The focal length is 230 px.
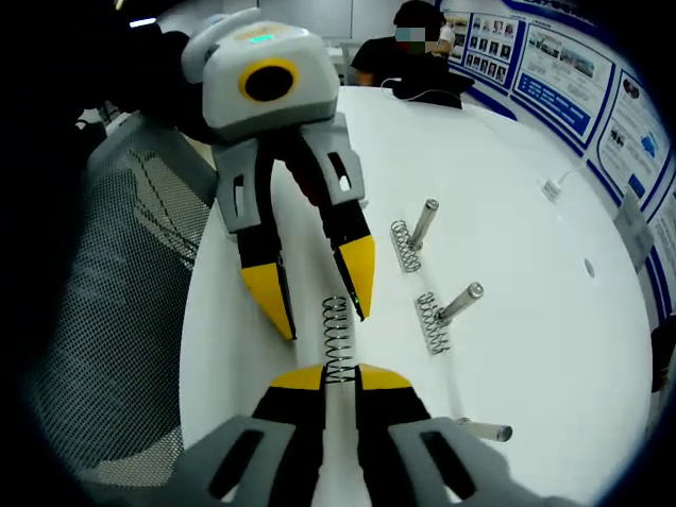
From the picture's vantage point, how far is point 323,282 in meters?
0.192

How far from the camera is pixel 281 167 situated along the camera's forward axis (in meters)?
0.287

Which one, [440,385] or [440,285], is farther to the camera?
[440,285]

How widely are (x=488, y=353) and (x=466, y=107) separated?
754mm

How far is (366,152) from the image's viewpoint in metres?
0.310

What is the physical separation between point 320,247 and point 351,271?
0.094m

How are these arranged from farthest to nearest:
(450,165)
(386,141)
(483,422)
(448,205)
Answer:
(386,141) > (450,165) > (448,205) > (483,422)

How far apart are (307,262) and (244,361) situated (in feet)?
0.341

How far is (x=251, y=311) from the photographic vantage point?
6.92 inches

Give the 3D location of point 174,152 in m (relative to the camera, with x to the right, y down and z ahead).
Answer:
(-0.201, -0.126, 0.202)

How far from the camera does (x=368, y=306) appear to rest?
0.126m

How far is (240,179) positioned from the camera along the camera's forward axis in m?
0.120

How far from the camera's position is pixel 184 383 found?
5.32 inches

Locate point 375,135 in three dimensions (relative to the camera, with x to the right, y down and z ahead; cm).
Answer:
(6.4, -20.4, 34.6)

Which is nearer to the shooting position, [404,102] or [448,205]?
[448,205]

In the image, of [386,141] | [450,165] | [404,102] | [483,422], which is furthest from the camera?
[404,102]

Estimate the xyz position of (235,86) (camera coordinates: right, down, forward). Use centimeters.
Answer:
(-4.8, -7.8, 7.5)

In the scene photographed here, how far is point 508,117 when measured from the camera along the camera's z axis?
162.2cm

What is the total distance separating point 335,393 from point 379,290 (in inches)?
3.65

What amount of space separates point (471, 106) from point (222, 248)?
0.862 m

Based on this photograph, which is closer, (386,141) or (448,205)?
(448,205)

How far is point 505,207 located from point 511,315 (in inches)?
6.78

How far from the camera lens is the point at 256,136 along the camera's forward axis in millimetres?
120
